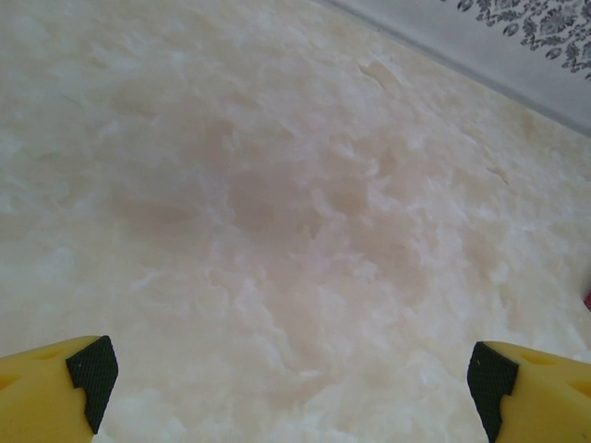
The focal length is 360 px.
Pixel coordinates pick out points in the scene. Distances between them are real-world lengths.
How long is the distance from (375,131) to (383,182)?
50 mm

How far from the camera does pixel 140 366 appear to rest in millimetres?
202

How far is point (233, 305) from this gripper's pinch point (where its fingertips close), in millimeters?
143

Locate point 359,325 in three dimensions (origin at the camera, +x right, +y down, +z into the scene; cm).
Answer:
(4.9, 7.1, 25.4)

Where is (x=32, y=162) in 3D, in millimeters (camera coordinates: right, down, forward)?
(-157, -38, 220)

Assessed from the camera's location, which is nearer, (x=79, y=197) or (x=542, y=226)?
(x=79, y=197)

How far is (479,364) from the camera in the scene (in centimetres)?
8.9

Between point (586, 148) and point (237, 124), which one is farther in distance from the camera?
point (586, 148)

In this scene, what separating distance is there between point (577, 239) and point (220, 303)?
36.5cm

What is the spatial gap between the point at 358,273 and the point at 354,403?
0.09 m

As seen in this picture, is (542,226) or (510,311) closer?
(510,311)

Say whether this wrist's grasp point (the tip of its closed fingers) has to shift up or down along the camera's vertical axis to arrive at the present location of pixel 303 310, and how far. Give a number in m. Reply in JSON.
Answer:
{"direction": "down", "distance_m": 0.024}

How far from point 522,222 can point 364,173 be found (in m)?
0.17

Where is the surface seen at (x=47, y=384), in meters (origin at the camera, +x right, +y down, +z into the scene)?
(-0.047, 0.031, 0.069)

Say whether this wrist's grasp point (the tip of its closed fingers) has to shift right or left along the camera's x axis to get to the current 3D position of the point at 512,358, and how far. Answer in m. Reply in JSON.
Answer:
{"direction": "right", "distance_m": 0.048}

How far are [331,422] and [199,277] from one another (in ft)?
0.40

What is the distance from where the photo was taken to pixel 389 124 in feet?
1.09

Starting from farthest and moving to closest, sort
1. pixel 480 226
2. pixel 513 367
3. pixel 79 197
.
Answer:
pixel 480 226 > pixel 79 197 > pixel 513 367

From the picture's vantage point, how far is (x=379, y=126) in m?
0.33

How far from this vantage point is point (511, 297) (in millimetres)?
309

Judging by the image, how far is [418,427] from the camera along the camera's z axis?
0.796 ft

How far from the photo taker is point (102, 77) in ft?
0.84

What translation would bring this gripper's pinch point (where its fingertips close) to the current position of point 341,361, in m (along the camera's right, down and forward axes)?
(0.034, 0.057, 0.147)

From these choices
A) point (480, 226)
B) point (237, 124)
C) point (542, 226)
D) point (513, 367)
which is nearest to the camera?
point (513, 367)

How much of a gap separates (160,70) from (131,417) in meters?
0.23

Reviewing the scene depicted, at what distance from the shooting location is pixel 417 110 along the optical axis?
0.35 meters

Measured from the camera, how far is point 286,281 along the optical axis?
248 millimetres
